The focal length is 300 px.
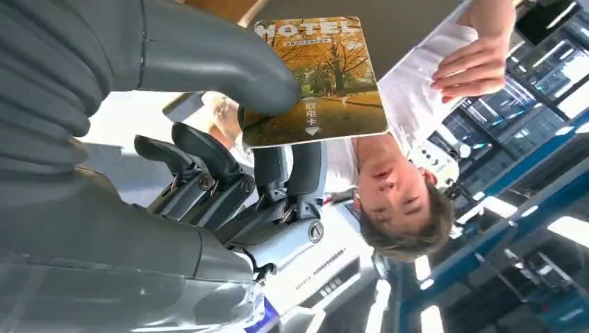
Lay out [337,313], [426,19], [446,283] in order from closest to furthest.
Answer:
[426,19]
[446,283]
[337,313]

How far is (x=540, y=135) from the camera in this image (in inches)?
179.15

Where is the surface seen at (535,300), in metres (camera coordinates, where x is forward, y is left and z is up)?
(1.663, -1.342, -0.739)

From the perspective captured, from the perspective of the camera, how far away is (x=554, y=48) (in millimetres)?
4367

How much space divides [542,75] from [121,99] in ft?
19.046

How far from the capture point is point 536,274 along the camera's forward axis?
1.678m

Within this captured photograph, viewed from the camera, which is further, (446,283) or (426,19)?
(446,283)

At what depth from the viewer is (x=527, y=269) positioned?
1.757 m

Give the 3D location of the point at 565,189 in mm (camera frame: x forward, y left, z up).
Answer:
(3037, -2764, -207)

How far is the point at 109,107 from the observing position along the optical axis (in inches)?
17.41

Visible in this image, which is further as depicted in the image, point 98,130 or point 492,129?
point 492,129

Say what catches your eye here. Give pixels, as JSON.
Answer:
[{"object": "card", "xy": [316, 80]}]

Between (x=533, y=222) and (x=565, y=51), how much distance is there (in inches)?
114.41

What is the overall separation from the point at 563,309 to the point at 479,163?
13.454 ft

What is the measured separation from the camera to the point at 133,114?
1.602 ft

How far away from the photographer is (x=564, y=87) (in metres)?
4.358

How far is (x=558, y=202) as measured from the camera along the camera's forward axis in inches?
121.02

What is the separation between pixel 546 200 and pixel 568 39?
283.4cm
